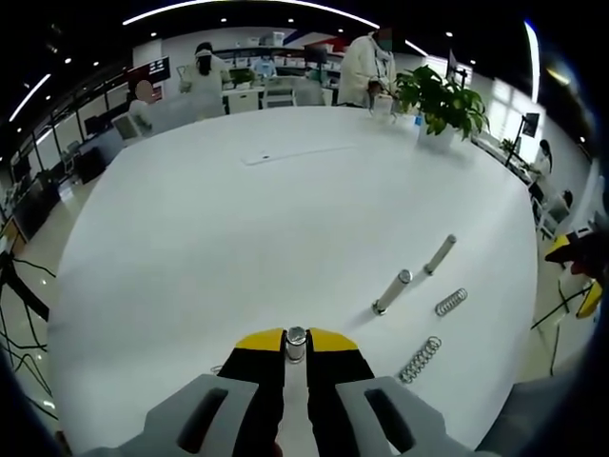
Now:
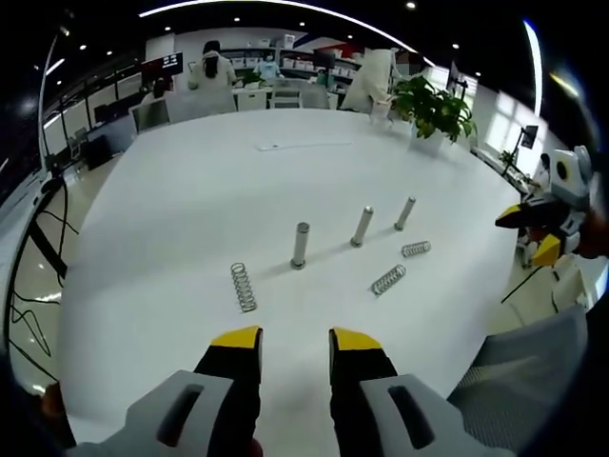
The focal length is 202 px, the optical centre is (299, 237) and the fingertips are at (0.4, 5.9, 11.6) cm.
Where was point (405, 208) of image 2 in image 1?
[441, 249]
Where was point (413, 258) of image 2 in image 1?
[448, 314]
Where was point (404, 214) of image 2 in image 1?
[439, 257]
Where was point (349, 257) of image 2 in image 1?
[373, 328]
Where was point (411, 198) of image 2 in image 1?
[450, 237]
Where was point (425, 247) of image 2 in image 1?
[461, 296]
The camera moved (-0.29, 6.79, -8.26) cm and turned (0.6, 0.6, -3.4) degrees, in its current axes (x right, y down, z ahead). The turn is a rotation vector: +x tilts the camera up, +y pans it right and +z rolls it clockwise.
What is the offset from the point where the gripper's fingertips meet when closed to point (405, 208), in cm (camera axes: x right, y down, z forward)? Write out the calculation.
Same point in image 1: (441, 249)
Lens distortion: too large to triangulate
Estimated depth ~ 26.6 cm
Right of the camera ~ 15.7 cm
Down from the camera ~ -4.4 cm
Offset = (right, down, depth) - fingertips = (15.7, -4.4, 26.6) - (0.4, 5.9, 11.6) = (15.3, -10.3, 15.0) cm
Between the fingers? no
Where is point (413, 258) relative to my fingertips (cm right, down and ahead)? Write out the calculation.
Same point in image 1: (448, 314)
Lens distortion: too large to triangulate
Estimated depth ~ 25.2 cm
Right of the camera ~ 16.1 cm
Down from the camera ~ 2.9 cm
Offset = (right, down, depth) - fingertips = (16.1, 2.9, 25.2) - (0.4, 5.9, 11.6) = (15.7, -3.0, 13.6) cm
Between the fingers? no
